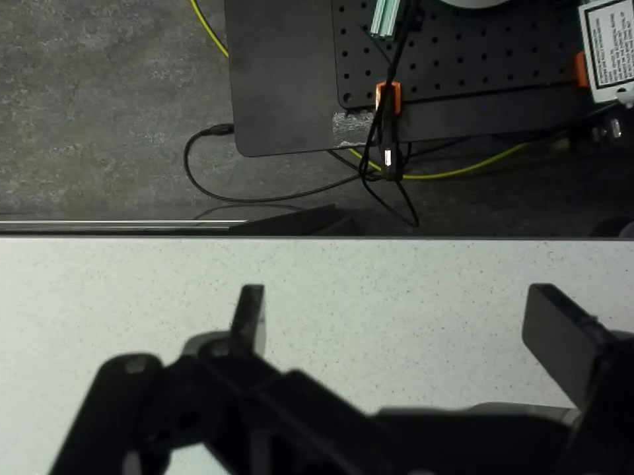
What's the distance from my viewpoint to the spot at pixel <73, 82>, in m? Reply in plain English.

Maybe 1.626 metres.

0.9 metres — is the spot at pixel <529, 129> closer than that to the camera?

Yes

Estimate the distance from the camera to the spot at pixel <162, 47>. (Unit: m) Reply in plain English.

Close to 1.536 metres.

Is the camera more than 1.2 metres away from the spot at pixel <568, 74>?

No

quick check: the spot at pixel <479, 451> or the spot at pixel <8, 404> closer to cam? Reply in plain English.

The spot at pixel <479, 451> is closer to the camera.

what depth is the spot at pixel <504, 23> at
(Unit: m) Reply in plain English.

Looks like 0.541 metres.

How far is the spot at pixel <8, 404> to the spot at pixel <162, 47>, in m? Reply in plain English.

1.252 metres or so.

